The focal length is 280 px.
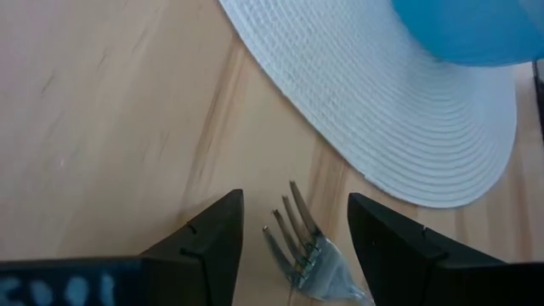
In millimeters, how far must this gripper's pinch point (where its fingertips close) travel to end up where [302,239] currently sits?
28

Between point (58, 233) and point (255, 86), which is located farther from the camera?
point (255, 86)

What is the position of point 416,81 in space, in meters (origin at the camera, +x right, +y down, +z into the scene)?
(0.109, -0.059, 0.209)

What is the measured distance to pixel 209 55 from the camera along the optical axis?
125mm

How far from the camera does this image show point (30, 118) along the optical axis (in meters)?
0.087

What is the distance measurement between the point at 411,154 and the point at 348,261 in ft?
0.297

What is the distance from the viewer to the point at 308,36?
0.158 meters

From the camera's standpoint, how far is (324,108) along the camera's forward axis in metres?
0.153

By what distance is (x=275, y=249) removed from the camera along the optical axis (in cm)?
12.2

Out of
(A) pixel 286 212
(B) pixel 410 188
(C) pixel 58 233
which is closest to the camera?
(C) pixel 58 233

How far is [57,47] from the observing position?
0.311 ft

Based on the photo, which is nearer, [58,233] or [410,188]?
[58,233]

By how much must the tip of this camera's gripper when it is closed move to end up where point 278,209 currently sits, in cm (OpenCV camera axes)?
(-0.8, 0.5, 1.7)

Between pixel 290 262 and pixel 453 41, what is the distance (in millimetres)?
186

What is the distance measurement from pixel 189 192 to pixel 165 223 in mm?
15

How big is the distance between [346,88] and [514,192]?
0.733 feet

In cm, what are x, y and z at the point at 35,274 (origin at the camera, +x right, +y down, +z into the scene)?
(-3.1, 1.5, 3.5)

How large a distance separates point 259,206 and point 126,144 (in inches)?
2.31

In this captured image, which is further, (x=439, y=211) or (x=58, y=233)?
(x=439, y=211)

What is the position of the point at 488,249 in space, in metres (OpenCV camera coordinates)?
(0.170, 0.073, 0.216)

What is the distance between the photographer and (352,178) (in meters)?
0.155

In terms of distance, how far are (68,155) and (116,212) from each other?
2.4 centimetres

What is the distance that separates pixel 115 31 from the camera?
106mm

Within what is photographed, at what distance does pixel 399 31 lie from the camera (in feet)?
0.691

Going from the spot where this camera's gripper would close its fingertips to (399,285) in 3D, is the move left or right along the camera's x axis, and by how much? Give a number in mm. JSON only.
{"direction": "right", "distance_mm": 22}

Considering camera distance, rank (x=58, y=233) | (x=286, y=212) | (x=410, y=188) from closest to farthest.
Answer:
(x=58, y=233) → (x=286, y=212) → (x=410, y=188)

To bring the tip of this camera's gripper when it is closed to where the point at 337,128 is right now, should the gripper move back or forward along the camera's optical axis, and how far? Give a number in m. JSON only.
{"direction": "forward", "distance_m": 0.046}
